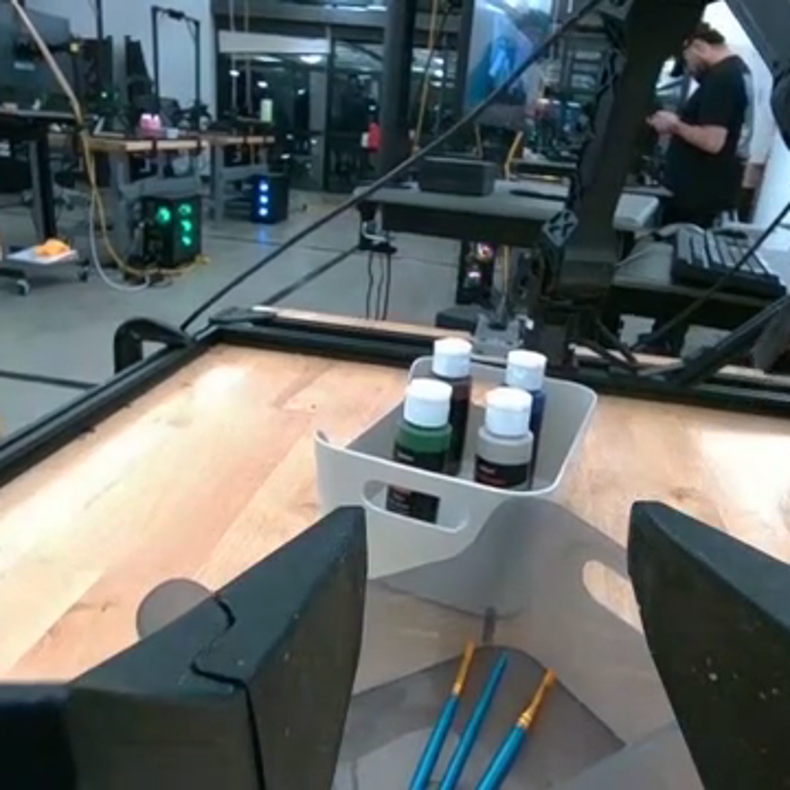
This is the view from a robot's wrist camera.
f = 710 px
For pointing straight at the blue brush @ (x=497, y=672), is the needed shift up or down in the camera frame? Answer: down
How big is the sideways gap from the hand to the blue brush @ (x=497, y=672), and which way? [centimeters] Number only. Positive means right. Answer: 2.3
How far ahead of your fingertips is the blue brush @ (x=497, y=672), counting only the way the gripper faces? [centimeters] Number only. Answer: 18.4
